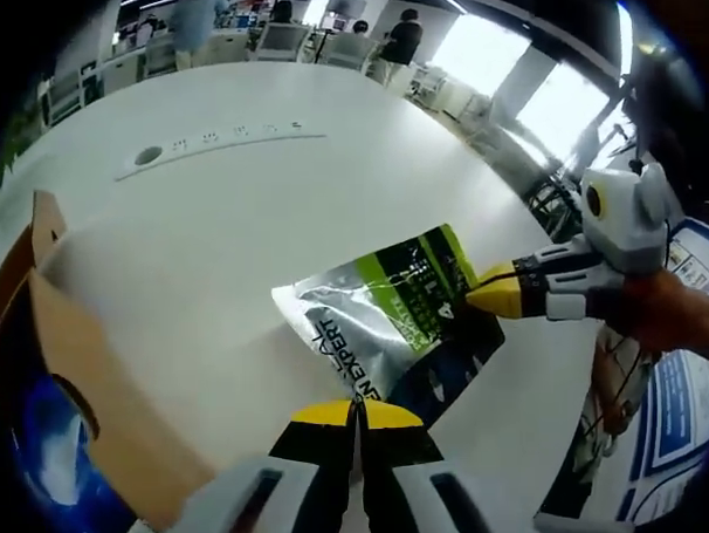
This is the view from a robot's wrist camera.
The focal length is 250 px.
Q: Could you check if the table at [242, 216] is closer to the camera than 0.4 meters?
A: yes
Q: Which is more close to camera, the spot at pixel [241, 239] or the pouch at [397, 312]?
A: the pouch at [397, 312]
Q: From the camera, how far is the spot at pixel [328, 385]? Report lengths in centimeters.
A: 14.3 centimeters
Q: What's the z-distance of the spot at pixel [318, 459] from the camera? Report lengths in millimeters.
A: 53 millimeters
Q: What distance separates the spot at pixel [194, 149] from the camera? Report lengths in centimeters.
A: 22.6 centimeters
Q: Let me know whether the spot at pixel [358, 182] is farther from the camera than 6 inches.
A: yes
